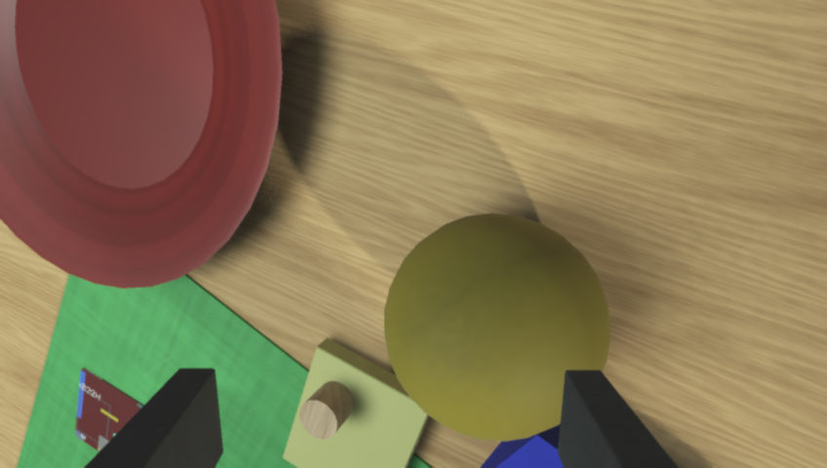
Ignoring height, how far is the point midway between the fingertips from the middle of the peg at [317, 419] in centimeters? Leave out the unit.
9.7
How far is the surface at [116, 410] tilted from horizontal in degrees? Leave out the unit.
0
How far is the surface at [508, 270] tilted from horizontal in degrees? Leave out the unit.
50
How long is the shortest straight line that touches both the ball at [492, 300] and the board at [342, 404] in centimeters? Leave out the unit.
3.1
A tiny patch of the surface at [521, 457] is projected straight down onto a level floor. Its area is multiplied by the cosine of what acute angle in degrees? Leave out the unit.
23
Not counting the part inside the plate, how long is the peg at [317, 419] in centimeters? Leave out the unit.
1.6
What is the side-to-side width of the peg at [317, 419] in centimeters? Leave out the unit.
1.8
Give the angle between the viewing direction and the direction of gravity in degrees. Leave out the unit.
25
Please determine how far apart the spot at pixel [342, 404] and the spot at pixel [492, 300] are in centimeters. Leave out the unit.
11.2
